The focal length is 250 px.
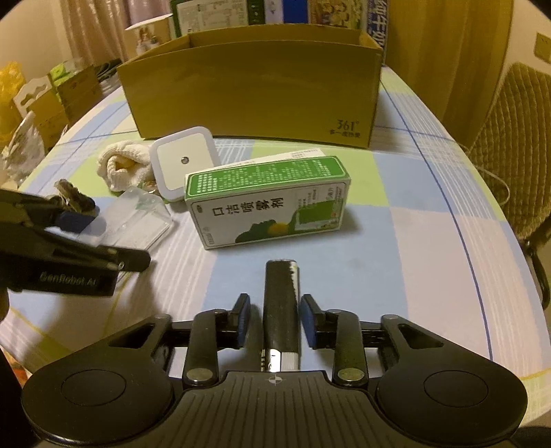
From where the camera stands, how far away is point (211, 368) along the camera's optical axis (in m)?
0.061

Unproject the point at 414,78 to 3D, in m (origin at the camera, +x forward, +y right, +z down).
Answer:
(0.603, 0.437, -0.499)

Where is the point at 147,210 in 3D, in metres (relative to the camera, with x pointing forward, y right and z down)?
(0.227, -0.122, -0.026)

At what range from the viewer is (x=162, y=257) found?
203 millimetres

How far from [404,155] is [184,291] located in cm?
29.3

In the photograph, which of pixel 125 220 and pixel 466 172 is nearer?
pixel 125 220

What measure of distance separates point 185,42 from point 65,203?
0.371 metres

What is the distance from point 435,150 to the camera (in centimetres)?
29.6

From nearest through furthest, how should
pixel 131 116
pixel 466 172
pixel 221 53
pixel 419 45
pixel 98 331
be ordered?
pixel 98 331, pixel 221 53, pixel 466 172, pixel 131 116, pixel 419 45

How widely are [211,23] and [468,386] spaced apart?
2.020 ft

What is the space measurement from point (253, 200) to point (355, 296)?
0.323 feet

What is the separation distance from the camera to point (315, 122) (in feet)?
0.913

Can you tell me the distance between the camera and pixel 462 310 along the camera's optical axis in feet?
0.514

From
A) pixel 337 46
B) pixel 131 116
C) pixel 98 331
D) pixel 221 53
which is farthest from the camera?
pixel 131 116

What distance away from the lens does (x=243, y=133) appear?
0.311m

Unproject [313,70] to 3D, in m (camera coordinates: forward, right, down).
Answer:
(0.225, 0.040, -0.174)

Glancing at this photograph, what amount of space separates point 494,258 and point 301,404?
0.811 feet

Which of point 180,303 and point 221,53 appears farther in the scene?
point 221,53

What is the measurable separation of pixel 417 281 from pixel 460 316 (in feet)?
0.157

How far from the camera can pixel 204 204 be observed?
0.554ft

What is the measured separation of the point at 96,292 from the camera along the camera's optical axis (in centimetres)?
11.7

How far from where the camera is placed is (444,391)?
43mm

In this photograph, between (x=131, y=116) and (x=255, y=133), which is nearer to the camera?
(x=255, y=133)
